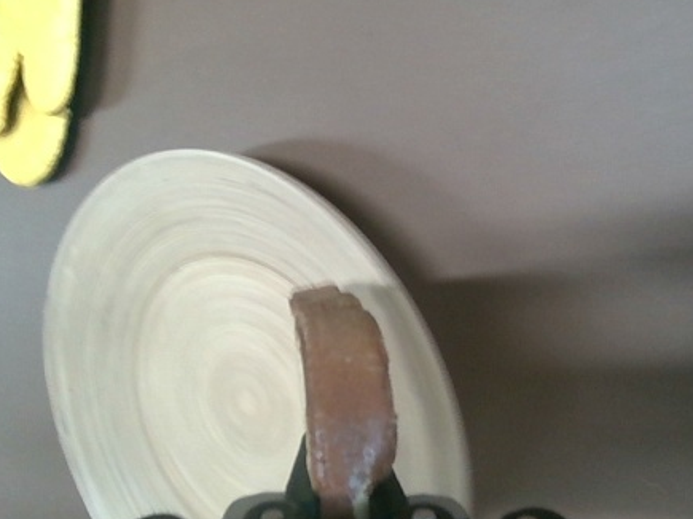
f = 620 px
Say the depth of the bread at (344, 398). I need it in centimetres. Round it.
~13cm
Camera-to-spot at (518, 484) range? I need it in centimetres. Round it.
~29cm
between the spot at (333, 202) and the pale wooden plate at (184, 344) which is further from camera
the pale wooden plate at (184, 344)
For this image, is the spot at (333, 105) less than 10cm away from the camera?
no
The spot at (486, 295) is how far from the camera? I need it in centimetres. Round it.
~28cm
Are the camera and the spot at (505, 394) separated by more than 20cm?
yes
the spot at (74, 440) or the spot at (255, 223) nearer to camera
the spot at (255, 223)
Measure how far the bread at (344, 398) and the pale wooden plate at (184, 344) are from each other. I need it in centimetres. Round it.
~28cm
